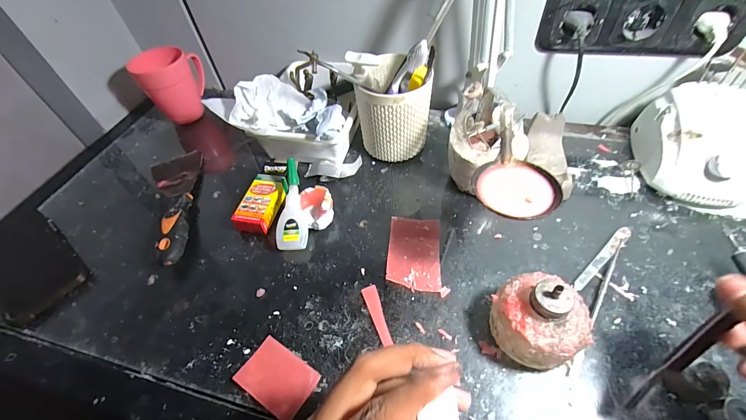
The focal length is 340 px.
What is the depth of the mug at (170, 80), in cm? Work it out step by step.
Endpoints: (126, 70), (203, 70)
Actual span ≈ 12.6 cm
Span in pixels = 203 - 126 = 77 px
Distance from the camera = focal length · actual span / span in pixels = 340 · 12.6 / 77 = 55.6 cm
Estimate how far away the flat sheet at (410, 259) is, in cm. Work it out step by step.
Endpoints: (414, 219), (414, 290)
Actual span ≈ 7.9 cm
Span in pixels = 290 - 219 = 71 px
Distance from the camera = focal length · actual span / span in pixels = 340 · 7.9 / 71 = 37.8 cm
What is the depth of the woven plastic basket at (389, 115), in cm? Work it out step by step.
Endpoints: (393, 53), (393, 162)
Actual span ≈ 14.6 cm
Span in pixels = 162 - 53 = 109 px
Distance from the camera = focal length · actual span / span in pixels = 340 · 14.6 / 109 = 45.5 cm
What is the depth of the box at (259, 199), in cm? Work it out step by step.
Endpoints: (282, 163), (245, 231)
Actual span ≈ 9.9 cm
Span in pixels = √((282 - 245)² + (231 - 163)²) = 77 px
Distance from the camera = focal length · actual span / span in pixels = 340 · 9.9 / 77 = 43.7 cm
